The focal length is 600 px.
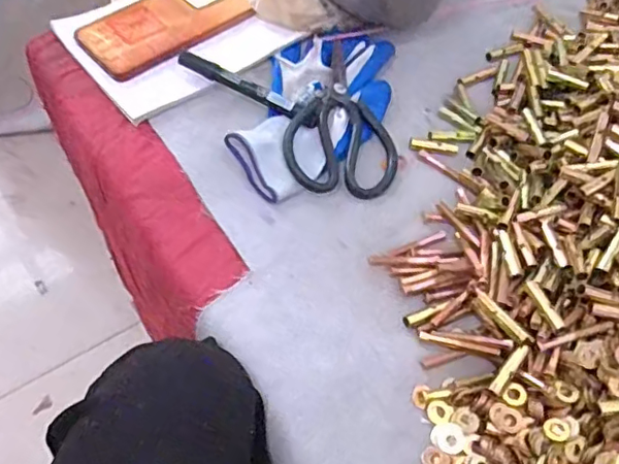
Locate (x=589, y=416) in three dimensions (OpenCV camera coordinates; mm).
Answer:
(186, 122, 402)

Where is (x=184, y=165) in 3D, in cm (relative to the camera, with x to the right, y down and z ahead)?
(-10.5, -5.5, 50.4)

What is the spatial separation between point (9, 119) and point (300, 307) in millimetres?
789

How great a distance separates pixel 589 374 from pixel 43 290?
78.5 cm

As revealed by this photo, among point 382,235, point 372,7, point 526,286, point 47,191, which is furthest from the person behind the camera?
point 47,191

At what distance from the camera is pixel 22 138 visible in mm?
1040

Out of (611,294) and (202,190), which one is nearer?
(611,294)

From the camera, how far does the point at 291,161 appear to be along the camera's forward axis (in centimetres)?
50.5

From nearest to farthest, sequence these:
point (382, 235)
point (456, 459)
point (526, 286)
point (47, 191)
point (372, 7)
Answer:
point (456, 459), point (526, 286), point (382, 235), point (372, 7), point (47, 191)

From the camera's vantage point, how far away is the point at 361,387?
41.6 centimetres

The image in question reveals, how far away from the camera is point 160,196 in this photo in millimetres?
484

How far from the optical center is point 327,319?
44.3 cm

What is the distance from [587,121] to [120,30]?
42.3 centimetres

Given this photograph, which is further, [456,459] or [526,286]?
[526,286]

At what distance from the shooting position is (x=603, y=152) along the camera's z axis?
0.482 meters

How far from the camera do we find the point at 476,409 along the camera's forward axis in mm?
415

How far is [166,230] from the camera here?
1.538ft

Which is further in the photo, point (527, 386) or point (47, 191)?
point (47, 191)

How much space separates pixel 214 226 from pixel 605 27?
450 millimetres

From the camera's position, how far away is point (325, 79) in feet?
1.831

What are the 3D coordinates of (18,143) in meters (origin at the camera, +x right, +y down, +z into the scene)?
(-0.500, -0.151, 1.038)

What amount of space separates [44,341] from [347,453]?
0.646m

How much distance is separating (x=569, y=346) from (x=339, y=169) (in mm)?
224
